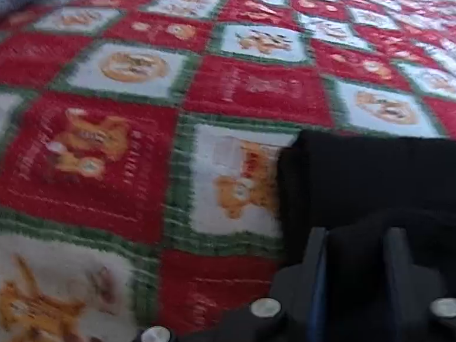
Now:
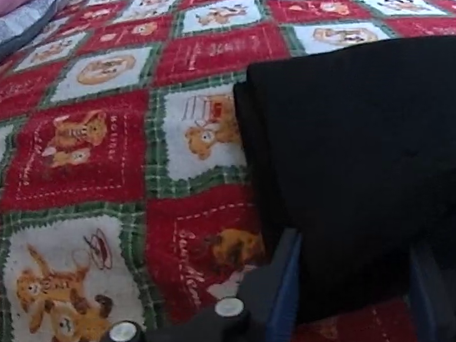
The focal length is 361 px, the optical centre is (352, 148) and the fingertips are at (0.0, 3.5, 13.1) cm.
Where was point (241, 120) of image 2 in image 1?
[283, 188]
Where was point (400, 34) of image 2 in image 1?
[440, 121]
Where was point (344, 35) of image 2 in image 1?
[385, 106]
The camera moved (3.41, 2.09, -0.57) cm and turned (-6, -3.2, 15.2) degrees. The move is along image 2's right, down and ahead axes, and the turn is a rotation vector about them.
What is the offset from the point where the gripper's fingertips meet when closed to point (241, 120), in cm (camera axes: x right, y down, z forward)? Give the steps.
Same point in image 1: (283, 188)
Lens distortion: small
With the camera's turn undone = (283, 188) rotated by (6, 3.2, -15.2) degrees = (312, 164)
Disparity in x = 312 − 241 = 71 px
Pixels from centre = 312 − 352 = -40 px
Depth = (focal length × move right − pixels from centre × move ahead) / disparity = (361 × 3.41 − (-40) × (-0.57)) / 71 = (1231.01 − 22.8) / 71 = 1208.21 / 71 = 17.0 cm
Right of the camera ≈ -5.4 cm
Down from the camera ≈ -1.3 cm
From the fingertips = (right, down, depth) − fingertips = (-5.4, -1.3, 17.0) − (0.0, 3.5, 13.1) = (-5.4, -4.8, 3.9) cm
Between the fingers? no
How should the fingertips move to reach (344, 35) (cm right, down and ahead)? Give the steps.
Same point in image 1: (385, 106)
Lens distortion: small
With the camera's turn undone = (385, 106) rotated by (6, 3.2, -15.2) degrees = (388, 57)
Disparity in x = 388 − 344 = 44 px
Pixels from centre = 388 − 352 = 36 px
Depth = (focal length × move right − pixels from centre × move ahead) / disparity = (361 × 3.41 − 36 × (-0.57)) / 44 = (1231.01 − (-20.52)) / 44 = 1251.53 / 44 = 28.4 cm
Right of the camera ≈ -0.6 cm
Down from the camera ≈ -9.2 cm
From the fingertips = (right, down, depth) − fingertips = (-0.6, -9.2, 28.4) − (0.0, 3.5, 13.1) = (-0.6, -12.7, 15.3) cm
Between the fingers? no
